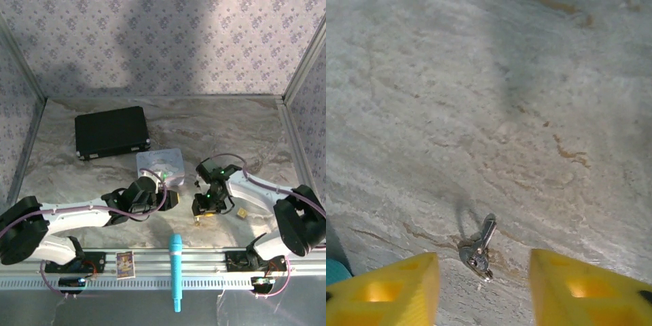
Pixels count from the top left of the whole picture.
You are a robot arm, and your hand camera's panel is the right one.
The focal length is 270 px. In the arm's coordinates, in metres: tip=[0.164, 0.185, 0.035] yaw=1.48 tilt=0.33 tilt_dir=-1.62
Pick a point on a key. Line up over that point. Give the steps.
Key: at (481, 246)
Where the gripper would land: (502, 221)
Error right in the picture ~ -0.010 m
Error up in the picture ~ -0.017 m
Picture right, in the arm's axes = (cos(yaw), sin(yaw)) = (cos(1.48), sin(1.48)) = (0.091, 0.996)
Picture up, in the arm's axes = (-sin(yaw), cos(yaw)) = (-0.996, 0.091)
Move = error right * picture right + error up * picture up = -0.010 * (0.091, 0.996) + (-0.017) * (-0.996, 0.091) = (0.016, -0.012) m
New position = tip + move = (0.164, 0.185) + (0.016, -0.012) = (0.180, 0.173) m
Length of the move = sqrt(0.016**2 + (-0.012)**2) = 0.02000 m
Lined up to begin with (within 0.02 m)? 0.02000 >= 0.02, so no
